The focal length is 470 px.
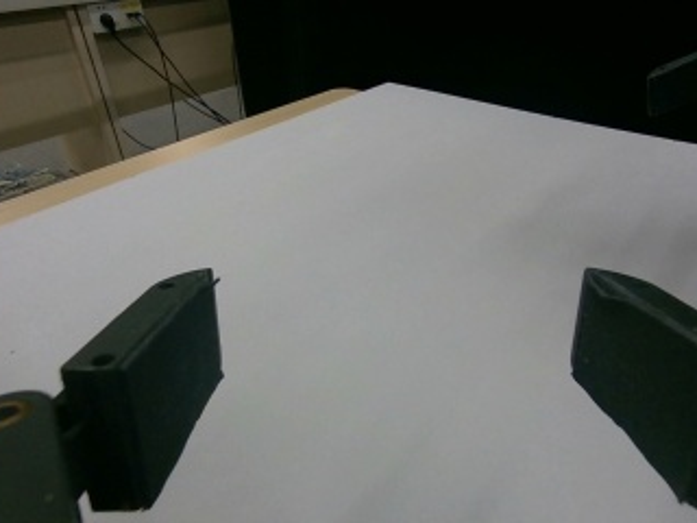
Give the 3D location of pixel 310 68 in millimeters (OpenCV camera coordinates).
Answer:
(-112, -572, 1397)

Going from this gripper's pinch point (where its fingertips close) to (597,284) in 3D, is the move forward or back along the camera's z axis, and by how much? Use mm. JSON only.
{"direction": "back", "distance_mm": 23}

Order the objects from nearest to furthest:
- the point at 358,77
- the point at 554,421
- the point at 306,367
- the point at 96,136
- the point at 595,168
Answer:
1. the point at 554,421
2. the point at 306,367
3. the point at 595,168
4. the point at 358,77
5. the point at 96,136

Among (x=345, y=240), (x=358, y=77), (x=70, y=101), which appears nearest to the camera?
(x=345, y=240)

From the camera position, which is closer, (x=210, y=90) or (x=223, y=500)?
(x=223, y=500)

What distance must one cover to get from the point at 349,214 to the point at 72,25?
4.659ft

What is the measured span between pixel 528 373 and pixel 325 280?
137 millimetres

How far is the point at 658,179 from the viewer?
41.0 centimetres

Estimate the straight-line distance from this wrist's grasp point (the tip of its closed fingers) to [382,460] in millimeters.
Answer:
124

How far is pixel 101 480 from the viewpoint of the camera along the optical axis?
7.0 cm

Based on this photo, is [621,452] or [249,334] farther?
[249,334]

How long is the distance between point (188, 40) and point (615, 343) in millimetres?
1774

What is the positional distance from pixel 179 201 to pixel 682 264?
38.6 cm

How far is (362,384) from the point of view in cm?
24.0

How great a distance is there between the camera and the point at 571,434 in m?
0.213

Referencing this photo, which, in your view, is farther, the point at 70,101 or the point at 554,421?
the point at 70,101

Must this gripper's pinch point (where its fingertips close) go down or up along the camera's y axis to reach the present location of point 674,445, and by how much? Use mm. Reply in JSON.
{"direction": "down", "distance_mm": 23}

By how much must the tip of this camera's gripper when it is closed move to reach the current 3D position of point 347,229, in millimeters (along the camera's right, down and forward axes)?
(-13, -31, 250)

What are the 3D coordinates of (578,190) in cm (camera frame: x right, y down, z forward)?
(19.7, -6.1, 39.9)

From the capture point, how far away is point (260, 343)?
0.266 metres

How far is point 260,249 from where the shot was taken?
13.50 inches

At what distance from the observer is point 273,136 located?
20.59 inches

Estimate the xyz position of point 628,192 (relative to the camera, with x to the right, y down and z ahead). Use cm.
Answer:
(23.8, -5.8, 39.3)

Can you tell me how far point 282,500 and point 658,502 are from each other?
0.153 m

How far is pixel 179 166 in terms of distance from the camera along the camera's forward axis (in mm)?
464

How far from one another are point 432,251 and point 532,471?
168mm

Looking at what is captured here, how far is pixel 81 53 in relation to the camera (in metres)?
1.407
